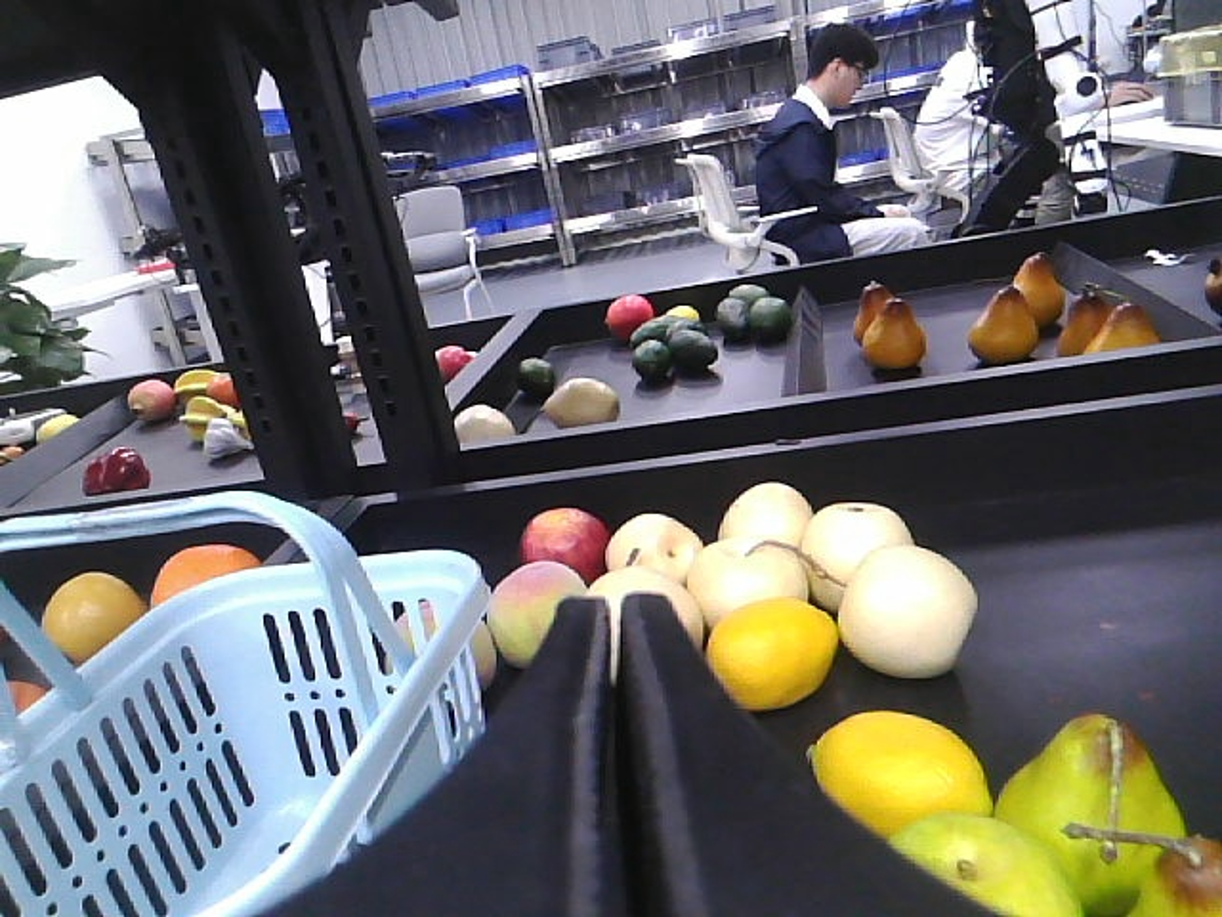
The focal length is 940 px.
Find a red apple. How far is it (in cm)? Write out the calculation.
Pixel: (631, 310)
Edge pixels: (610, 328), (645, 299)
Size in pixels = √((645 − 610)² + (328 − 299)²) = 45 px
Actual size ≈ 7.7 cm
Depth = focal length × actual size ÷ size in pixels = 940 × 7.7 ÷ 45 = 160.8 cm
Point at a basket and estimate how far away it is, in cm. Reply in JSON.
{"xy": [193, 772], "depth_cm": 53.2}
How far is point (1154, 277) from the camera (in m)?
1.35
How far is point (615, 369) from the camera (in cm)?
143.6
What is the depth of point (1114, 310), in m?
0.97
